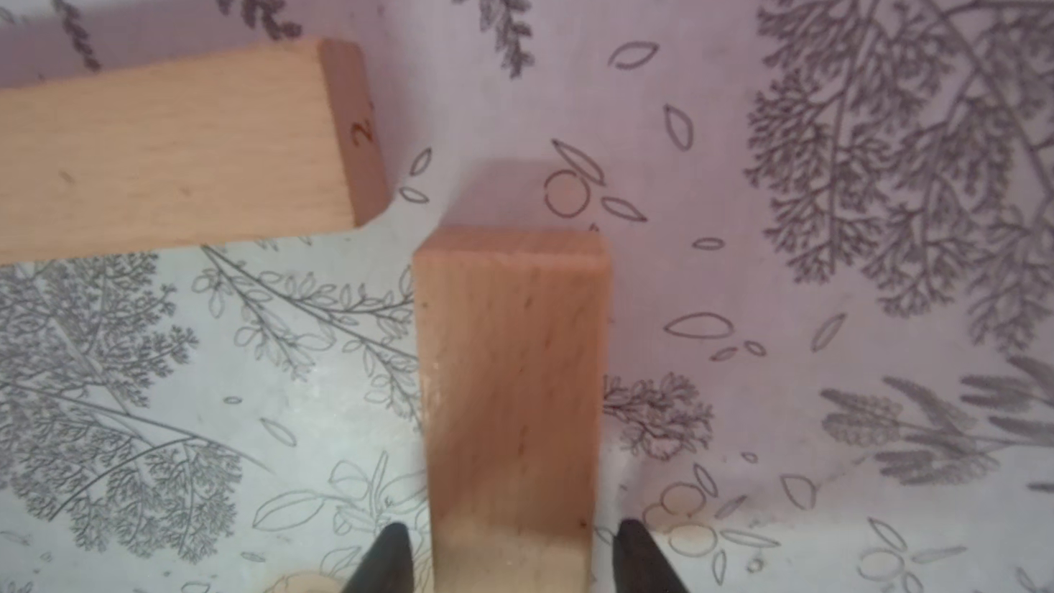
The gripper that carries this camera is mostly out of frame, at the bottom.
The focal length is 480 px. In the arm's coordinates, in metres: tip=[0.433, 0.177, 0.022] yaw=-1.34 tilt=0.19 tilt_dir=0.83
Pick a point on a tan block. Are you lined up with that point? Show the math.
Tan block: at (511, 425)
Going straight down, the gripper lands at: (512, 556)
Offset right in the picture: about 0.001 m
Offset up in the picture: about 0.033 m
Picture right, in the arm's axes = (cos(yaw), sin(yaw)) = (cos(-1.34), sin(-1.34)) = (0.229, -0.973)
Picture up, in the arm's axes = (-sin(yaw), cos(yaw)) = (0.973, 0.229)
Move = offset right * picture right + offset up * picture up = 0.001 * (0.229, -0.973) + 0.033 * (0.973, 0.229) = (0.032, 0.007) m
Goal = tip + move = (0.433, 0.177) + (0.032, 0.007) = (0.465, 0.184) m
Distance to move = sqrt(0.032^2 + 0.007^2) = 0.033 m
Lined up (within 0.02 m)? 0.033 >= 0.02, so no
